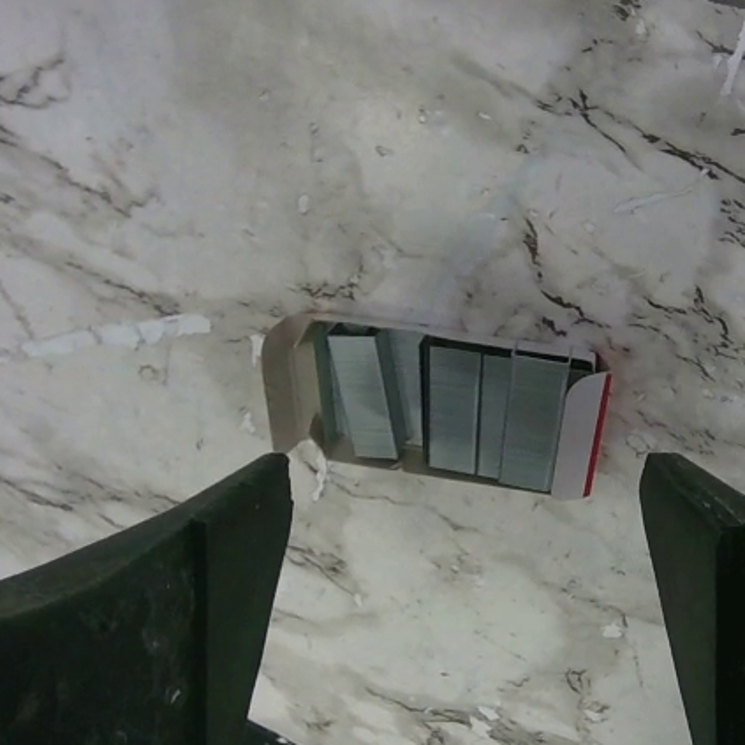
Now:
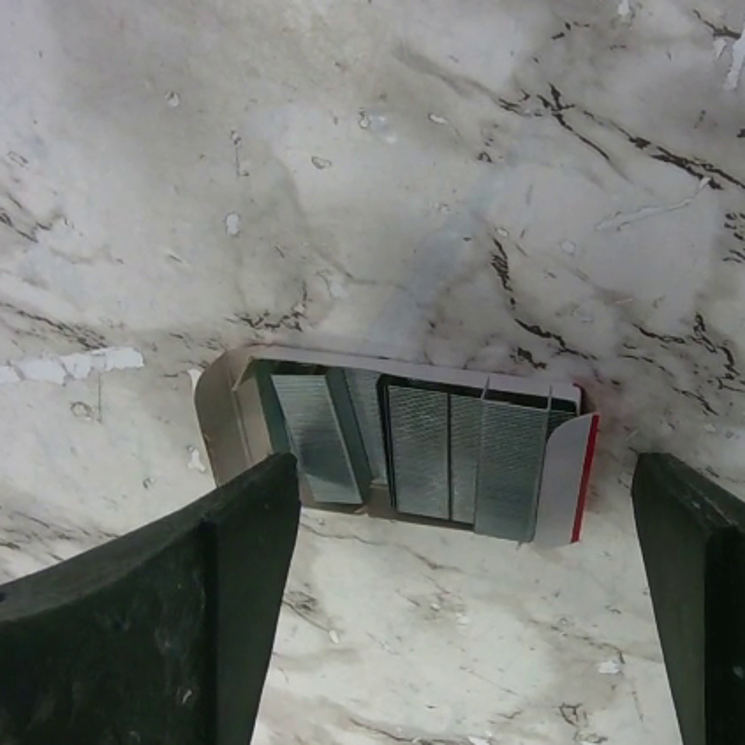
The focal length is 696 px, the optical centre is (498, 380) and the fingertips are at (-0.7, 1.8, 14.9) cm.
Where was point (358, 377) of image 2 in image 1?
[403, 339]
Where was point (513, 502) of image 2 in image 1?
[533, 457]
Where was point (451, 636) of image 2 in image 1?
[468, 599]
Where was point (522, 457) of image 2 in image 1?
[543, 413]
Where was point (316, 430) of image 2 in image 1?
[362, 388]
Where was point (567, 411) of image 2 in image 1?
[585, 370]
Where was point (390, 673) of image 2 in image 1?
[408, 638]
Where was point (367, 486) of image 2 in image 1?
[402, 446]
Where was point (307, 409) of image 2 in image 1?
[356, 368]
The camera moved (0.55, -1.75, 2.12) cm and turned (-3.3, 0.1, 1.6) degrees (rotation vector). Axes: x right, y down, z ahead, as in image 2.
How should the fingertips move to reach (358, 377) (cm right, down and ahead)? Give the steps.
In image 1: (403, 339)
Lens distortion: small
With the camera's turn undone = (403, 339) rotated by (3.3, -0.1, -1.6) degrees = (400, 301)
Shift in y = 301 - 377 = -76 px
Pixels from centre = 301 - 380 = -79 px
Depth = (focal length * move down - pixels from centre * move ahead) / shift = (696 * (-1.75) - (-79) * 2.12) / (-76) = (-1218 - (-167.48)) / (-76) = -1050.52 / (-76) = 13.8 cm
Right of the camera = (x - centre x) * depth / focal length = (358 - 498) * 13.8 / 696 = -2.8 cm
Down from the camera = (y - centre y) * depth / focal length = (377 - 380) * 13.8 / 696 = -0.1 cm
Offset = (right, down, depth) - fingertips = (-2.8, -0.1, 13.8) - (-0.7, 1.8, 14.9) = (-2.1, -1.9, -1.1) cm
Is that point where the fingertips would close? no
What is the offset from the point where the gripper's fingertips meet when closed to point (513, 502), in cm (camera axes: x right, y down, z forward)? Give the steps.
In image 1: (533, 457)
Lens distortion: small
With the camera's turn undone = (533, 457) rotated by (3.3, -0.1, -1.6) degrees = (533, 416)
Shift in y = 416 - 502 = -86 px
Pixels from centre = 416 - 380 = 36 px
Depth = (focal length * move down - pixels from centre * move ahead) / shift = (696 * (-1.75) - 36 * 2.12) / (-86) = (-1218 - 76.32) / (-86) = -1294.32 / (-86) = 15.1 cm
Right of the camera = (x - centre x) * depth / focal length = (513 - 498) * 15.1 / 696 = 0.3 cm
Down from the camera = (y - centre y) * depth / focal length = (502 - 380) * 15.1 / 696 = 2.6 cm
Offset = (right, down, depth) - fingertips = (0.3, 2.6, 15.1) - (-0.7, 1.8, 14.9) = (1.0, 0.8, 0.2) cm
Is that point where the fingertips would close? yes
